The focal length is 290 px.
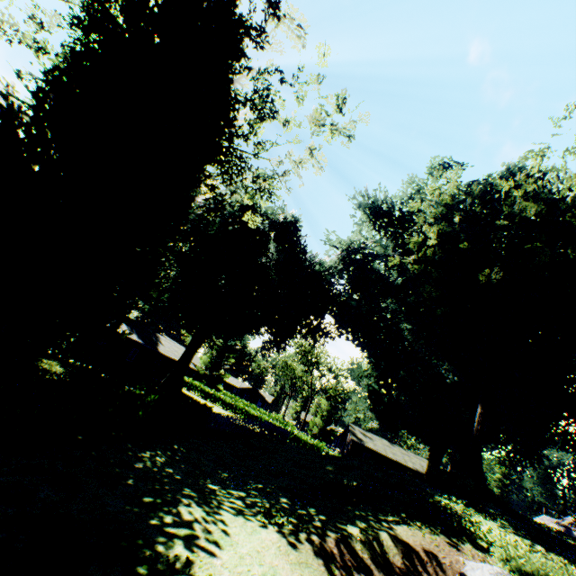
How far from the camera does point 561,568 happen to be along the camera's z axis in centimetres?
927

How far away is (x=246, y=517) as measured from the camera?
26.3ft

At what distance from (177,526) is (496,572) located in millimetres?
9808

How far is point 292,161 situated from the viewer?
42.2ft

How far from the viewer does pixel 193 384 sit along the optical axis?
48688 millimetres

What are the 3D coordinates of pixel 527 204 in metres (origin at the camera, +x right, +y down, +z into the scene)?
(16.57, -5.75, 19.89)

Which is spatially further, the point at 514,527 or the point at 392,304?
the point at 392,304

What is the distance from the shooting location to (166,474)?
9938 millimetres

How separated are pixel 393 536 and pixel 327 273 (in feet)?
97.2

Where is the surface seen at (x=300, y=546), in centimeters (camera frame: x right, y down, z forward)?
(31, 650, 723)

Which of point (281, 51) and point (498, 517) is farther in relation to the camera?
point (498, 517)

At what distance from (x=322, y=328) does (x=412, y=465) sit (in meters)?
27.8

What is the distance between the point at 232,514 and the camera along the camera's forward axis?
800cm

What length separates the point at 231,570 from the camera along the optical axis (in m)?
5.44

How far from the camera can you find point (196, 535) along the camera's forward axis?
246 inches

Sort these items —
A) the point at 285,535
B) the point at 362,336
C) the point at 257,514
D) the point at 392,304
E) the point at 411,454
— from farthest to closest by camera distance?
the point at 411,454 > the point at 392,304 > the point at 362,336 > the point at 257,514 > the point at 285,535

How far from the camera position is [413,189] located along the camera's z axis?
104 feet

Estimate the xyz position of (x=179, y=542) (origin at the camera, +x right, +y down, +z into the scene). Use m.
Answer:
(-2.19, 5.14, 5.82)

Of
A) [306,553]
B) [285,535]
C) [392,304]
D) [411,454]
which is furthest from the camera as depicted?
[411,454]

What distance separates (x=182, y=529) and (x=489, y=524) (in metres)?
14.1

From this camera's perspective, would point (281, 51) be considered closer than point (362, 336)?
Yes

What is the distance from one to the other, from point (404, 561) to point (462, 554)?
2.66 m

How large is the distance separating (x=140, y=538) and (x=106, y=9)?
1589 centimetres
